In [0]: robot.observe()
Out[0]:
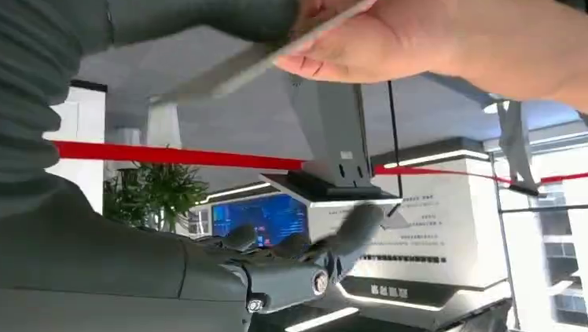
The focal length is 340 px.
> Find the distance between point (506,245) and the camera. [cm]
roughly 566cm
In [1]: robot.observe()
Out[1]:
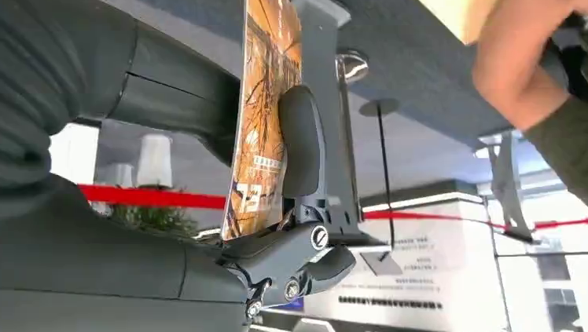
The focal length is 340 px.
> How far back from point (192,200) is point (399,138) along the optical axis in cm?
roughly 209cm
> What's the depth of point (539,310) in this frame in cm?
roughly 526cm
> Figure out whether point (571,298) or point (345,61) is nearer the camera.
point (345,61)
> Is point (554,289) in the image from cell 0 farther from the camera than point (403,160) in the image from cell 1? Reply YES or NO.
YES
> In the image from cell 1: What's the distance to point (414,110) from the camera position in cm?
roughly 266cm
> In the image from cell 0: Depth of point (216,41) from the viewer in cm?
roughly 203cm
